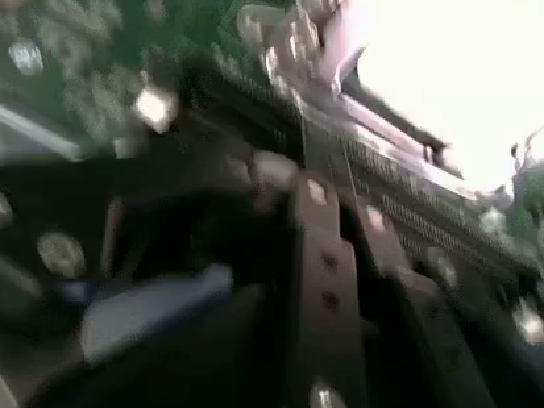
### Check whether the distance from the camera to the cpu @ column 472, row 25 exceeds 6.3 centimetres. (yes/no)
yes

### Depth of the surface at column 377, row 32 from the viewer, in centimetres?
approximately 13.5 centimetres

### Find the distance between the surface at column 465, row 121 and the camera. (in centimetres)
approximately 14.9 centimetres

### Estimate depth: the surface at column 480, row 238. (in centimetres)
approximately 18.2 centimetres

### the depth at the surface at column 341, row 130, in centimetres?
approximately 15.9 centimetres

